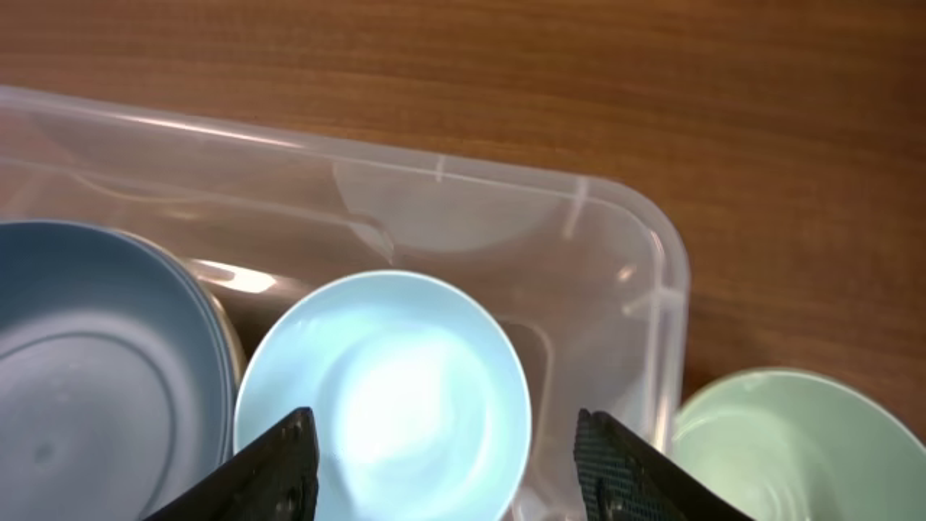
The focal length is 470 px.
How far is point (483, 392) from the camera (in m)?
0.220
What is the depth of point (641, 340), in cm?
12.6
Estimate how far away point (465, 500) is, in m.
0.203
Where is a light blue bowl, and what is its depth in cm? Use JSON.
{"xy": [387, 353], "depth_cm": 23.4}
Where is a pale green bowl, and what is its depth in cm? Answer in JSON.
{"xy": [786, 442], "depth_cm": 23.2}
